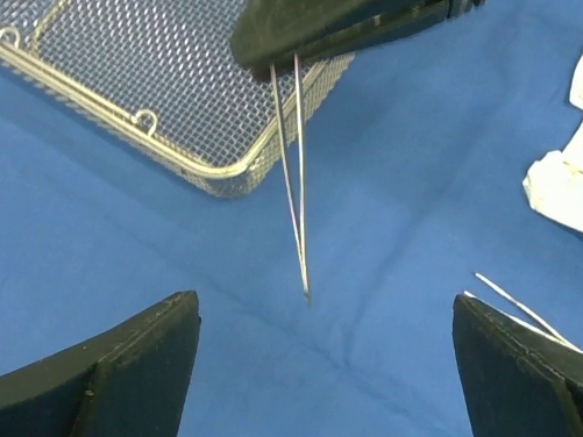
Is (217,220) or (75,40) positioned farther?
(75,40)

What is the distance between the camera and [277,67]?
0.188 m

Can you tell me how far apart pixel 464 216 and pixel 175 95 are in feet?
0.768

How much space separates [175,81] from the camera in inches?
15.64

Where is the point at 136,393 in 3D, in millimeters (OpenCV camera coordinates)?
(-31, 36, 104)

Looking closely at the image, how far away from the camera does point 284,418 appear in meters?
0.321

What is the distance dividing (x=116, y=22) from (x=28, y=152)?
124mm

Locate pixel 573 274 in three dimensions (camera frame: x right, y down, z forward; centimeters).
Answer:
(19.9, 3.9, 33.6)

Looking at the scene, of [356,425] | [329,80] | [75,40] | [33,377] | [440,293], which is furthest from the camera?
[75,40]

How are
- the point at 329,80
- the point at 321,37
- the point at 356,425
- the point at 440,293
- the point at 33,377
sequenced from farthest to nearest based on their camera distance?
the point at 329,80 → the point at 440,293 → the point at 356,425 → the point at 321,37 → the point at 33,377

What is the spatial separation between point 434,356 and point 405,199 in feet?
0.368

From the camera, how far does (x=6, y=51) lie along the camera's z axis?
0.335 metres

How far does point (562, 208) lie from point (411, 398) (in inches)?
6.78

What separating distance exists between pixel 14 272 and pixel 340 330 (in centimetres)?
23.0

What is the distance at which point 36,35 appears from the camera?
415 mm

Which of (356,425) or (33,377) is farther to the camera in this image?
(356,425)

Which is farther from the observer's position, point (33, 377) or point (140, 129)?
point (140, 129)

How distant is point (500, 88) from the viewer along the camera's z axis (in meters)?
0.380

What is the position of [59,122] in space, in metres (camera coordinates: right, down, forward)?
(-0.172, -0.071, 0.395)

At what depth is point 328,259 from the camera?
0.350m

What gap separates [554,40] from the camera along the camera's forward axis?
39.0 centimetres

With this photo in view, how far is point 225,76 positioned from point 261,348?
0.207 meters

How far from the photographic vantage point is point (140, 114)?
0.325 m
